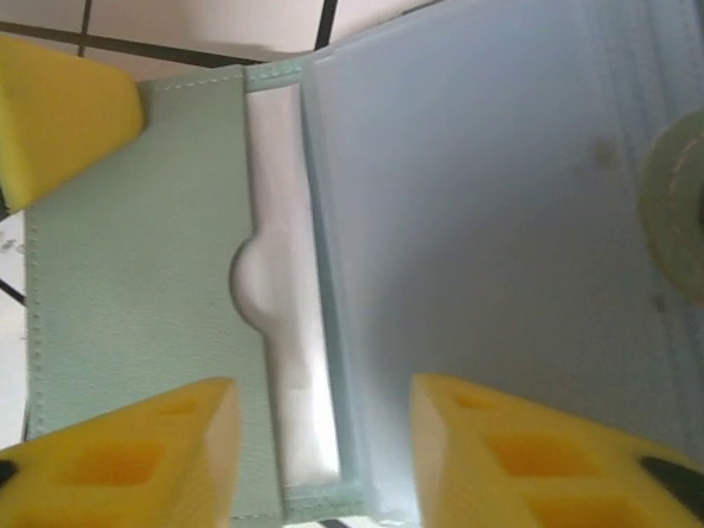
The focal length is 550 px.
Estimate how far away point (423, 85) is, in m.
0.107
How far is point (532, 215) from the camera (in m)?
0.094
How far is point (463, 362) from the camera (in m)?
0.101
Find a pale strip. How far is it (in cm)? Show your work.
Pixel: (287, 319)
Endpoints: (254, 92), (297, 487)
Apparent size = √((297 - 254)² + (487 - 92)²) = 397 px
True size ≈ 9.4 cm
Distance = focal length · true size / apparent size = 550 · 9.4 / 397 = 13.0 cm
